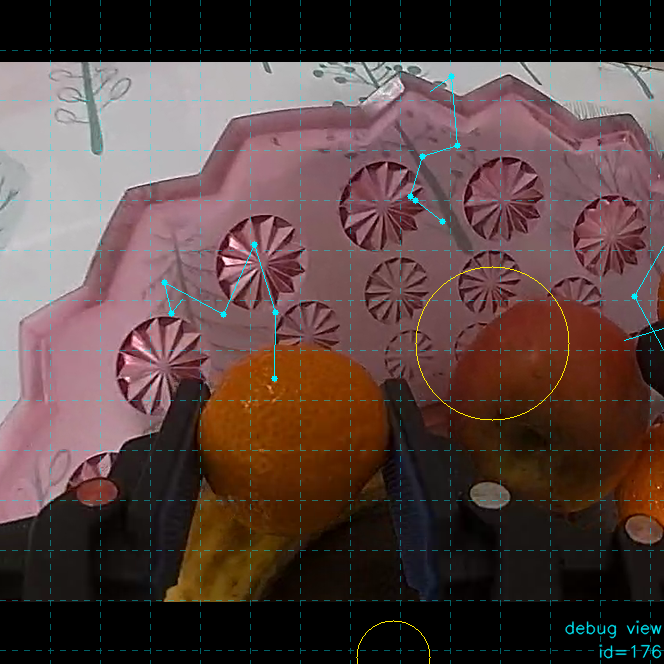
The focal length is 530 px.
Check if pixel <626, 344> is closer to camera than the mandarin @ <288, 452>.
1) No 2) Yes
1
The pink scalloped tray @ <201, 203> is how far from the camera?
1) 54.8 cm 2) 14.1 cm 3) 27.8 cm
2
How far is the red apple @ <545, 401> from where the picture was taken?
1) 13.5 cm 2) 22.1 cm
1
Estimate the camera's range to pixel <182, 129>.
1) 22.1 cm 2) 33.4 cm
1
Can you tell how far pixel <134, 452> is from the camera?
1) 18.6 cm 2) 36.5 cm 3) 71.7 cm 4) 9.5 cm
4
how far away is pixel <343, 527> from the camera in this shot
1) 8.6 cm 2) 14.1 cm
2
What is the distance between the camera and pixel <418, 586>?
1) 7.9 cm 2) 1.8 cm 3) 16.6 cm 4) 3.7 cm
1
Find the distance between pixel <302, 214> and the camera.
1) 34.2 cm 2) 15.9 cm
2
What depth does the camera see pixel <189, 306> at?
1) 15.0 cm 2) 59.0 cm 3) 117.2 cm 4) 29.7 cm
1
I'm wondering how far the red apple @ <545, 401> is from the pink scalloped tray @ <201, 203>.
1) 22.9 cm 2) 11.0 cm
2
